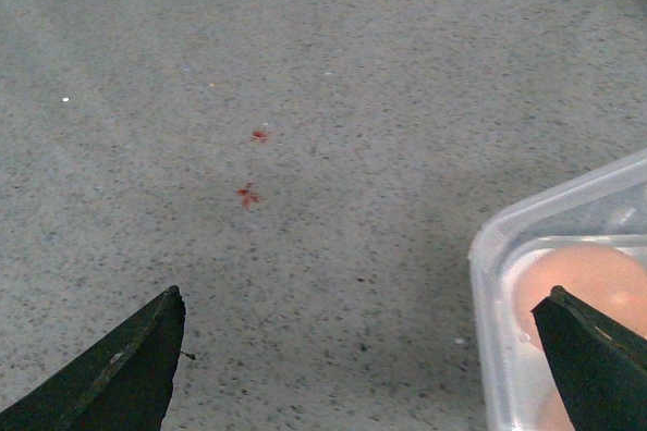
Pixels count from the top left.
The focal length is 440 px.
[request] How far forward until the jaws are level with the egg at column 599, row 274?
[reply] 1.3 in in the pointing direction.
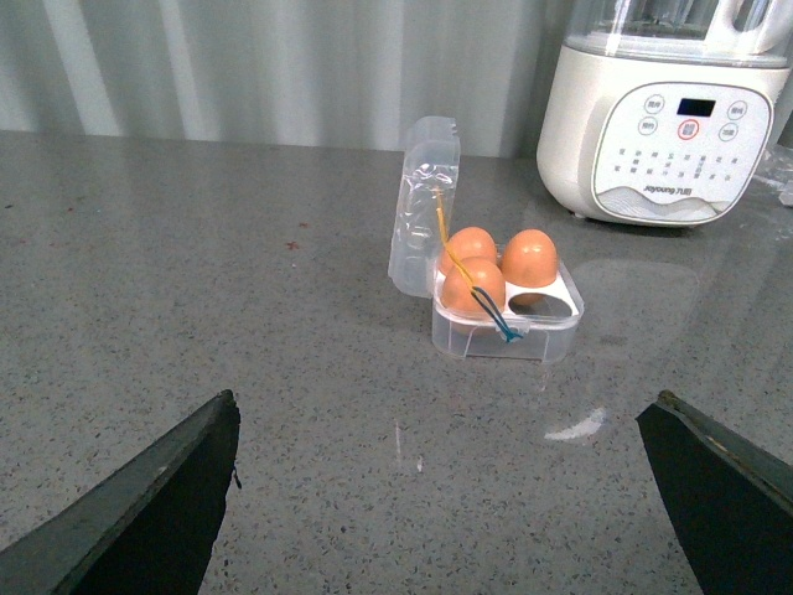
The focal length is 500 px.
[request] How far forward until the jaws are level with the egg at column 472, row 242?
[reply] 9.6 in in the pointing direction.
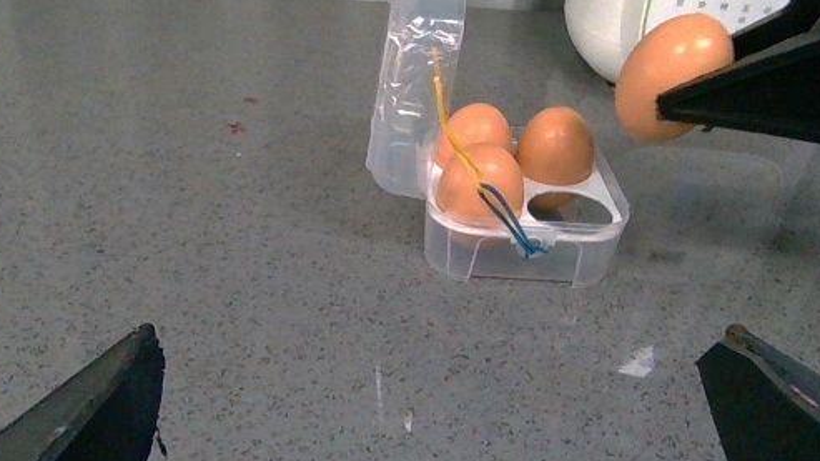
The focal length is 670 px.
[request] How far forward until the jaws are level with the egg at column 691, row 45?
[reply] 7.3 in in the pointing direction.
